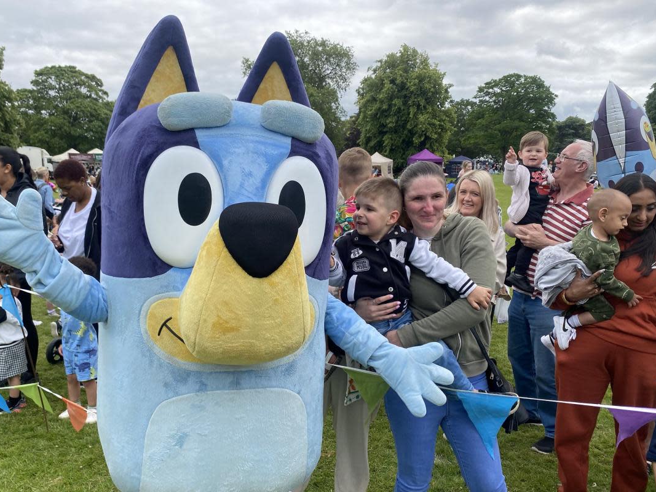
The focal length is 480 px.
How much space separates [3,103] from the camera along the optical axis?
26675mm

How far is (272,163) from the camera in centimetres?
150

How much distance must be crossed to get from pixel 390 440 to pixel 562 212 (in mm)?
2138

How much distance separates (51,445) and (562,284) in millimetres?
3667

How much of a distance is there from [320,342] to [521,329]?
96.7 inches

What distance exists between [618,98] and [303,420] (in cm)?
290

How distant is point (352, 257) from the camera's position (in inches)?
86.9

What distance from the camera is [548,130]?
166ft

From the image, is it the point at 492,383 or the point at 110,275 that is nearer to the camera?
the point at 110,275

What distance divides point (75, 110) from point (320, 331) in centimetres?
5237

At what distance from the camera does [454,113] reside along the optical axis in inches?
1369

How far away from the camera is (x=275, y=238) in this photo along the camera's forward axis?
1.23 m

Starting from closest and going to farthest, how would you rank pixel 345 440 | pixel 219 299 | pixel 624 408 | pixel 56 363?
pixel 219 299
pixel 624 408
pixel 345 440
pixel 56 363

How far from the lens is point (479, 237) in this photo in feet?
7.28

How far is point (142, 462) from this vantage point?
1461 mm

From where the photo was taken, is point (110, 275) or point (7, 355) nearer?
point (110, 275)

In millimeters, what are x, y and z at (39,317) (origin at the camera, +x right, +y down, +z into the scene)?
(-4028, 1000, 6524)

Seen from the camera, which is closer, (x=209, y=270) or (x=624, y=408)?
(x=209, y=270)

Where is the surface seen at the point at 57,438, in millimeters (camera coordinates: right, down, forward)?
(-2081, 1482, 3596)

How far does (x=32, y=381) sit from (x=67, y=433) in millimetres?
1050

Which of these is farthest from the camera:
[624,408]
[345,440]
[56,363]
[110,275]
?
[56,363]

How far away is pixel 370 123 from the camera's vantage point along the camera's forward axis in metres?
34.9

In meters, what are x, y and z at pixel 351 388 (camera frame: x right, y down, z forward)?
(0.12, 0.72, 2.40)
